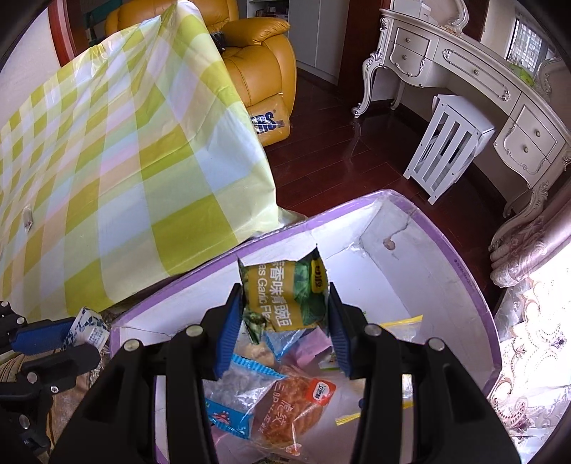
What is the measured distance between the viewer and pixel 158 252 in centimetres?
13.8

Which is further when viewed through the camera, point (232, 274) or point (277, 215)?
point (232, 274)

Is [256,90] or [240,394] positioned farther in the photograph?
[256,90]

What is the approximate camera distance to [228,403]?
0.144 metres

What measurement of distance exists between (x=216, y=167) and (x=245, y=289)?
11.2cm

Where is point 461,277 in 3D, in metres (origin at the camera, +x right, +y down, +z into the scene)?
(0.174, 0.042, 0.161)

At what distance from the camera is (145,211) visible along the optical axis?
154 millimetres

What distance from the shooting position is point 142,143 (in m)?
0.197

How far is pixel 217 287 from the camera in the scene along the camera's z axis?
19.0 centimetres

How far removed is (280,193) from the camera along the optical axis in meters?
0.937

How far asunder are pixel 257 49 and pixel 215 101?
894 millimetres

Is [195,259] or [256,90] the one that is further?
[256,90]

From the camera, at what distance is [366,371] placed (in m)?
0.063

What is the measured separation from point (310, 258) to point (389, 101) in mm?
1773

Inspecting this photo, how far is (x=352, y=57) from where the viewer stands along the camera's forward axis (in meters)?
1.044

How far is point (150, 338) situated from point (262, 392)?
12.9 cm

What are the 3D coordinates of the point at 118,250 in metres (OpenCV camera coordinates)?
(-0.131, 0.012, 0.137)
